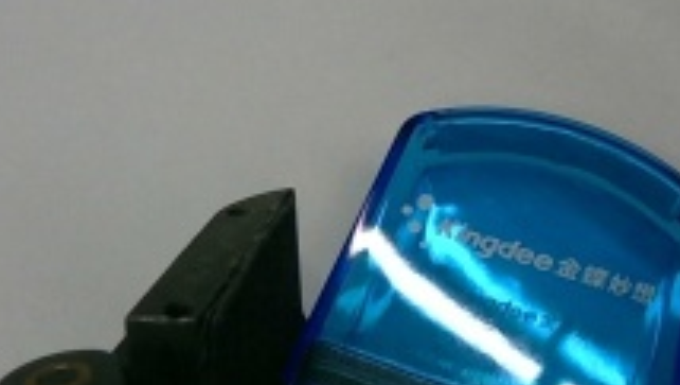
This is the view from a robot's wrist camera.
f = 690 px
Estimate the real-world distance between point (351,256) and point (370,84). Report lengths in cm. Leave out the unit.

4.6

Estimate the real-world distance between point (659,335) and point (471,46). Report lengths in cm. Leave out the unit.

6.6

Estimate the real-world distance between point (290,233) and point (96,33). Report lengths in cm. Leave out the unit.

7.6

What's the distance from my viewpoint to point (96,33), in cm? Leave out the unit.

14.2

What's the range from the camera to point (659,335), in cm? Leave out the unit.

7.5

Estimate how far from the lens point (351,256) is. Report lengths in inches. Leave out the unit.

3.4

